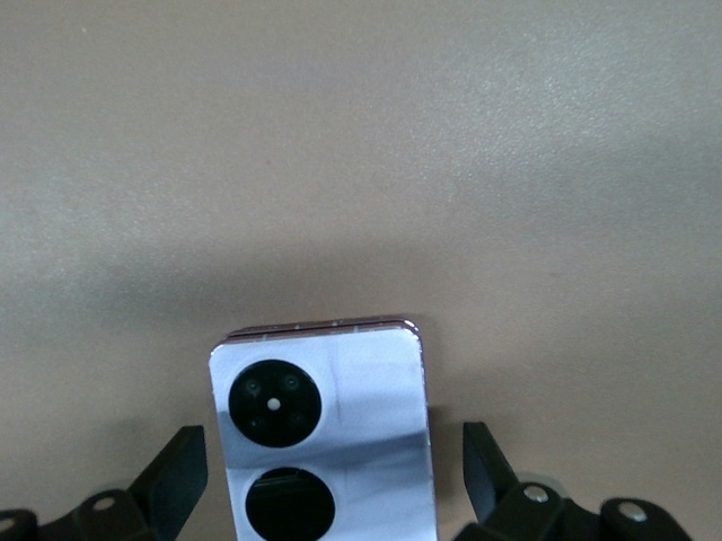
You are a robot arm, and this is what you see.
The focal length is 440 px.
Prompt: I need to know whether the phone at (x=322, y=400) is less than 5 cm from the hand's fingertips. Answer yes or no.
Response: yes

